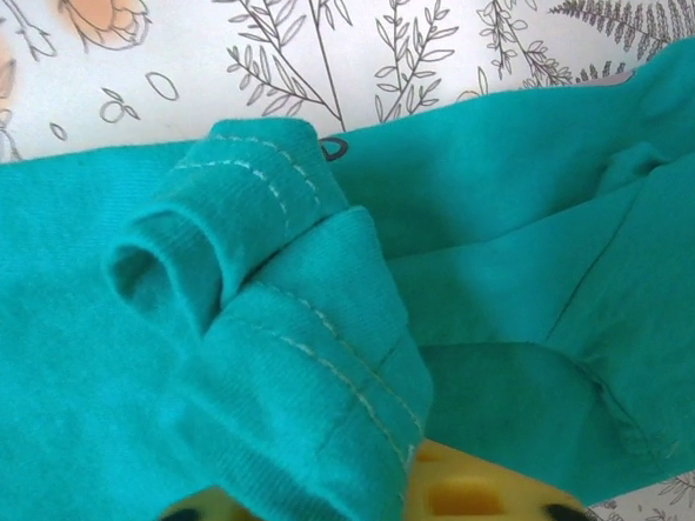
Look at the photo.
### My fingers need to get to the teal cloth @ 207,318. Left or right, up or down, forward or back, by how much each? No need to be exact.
Looks like 2 cm left, 4 cm up and 2 cm back.

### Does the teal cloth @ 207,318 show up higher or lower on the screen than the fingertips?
The teal cloth @ 207,318 is higher in the picture.

